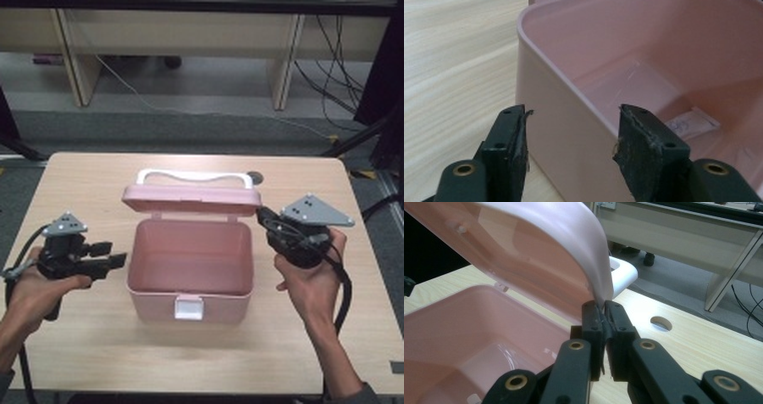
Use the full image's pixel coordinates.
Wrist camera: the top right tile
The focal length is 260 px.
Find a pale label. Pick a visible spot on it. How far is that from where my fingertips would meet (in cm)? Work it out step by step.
Where the fingertips would meet: at (575, 121), depth ≈ 11.2 cm
Pale label: at (691, 123), depth ≈ 28.5 cm
Ahead = object depth - fingertip depth = 28.5 - 11.2 = 17.3 cm
Right of the fingertips ≈ 14.5 cm
Down from the fingertips ≈ 1.3 cm
Distance = √(ahead² + right² + down²) = √(17.3² + 14.5² + 1.3²) = 22.6 cm
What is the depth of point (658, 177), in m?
0.072
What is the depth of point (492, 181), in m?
0.073
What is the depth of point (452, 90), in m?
0.268
